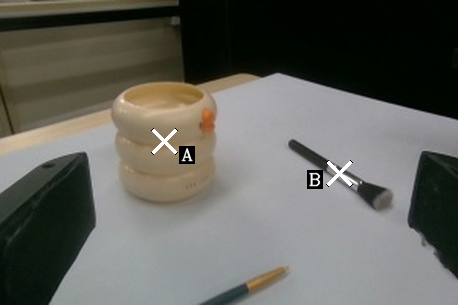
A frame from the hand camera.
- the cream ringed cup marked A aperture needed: 9.5 cm
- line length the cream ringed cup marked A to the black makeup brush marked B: 20.2 cm
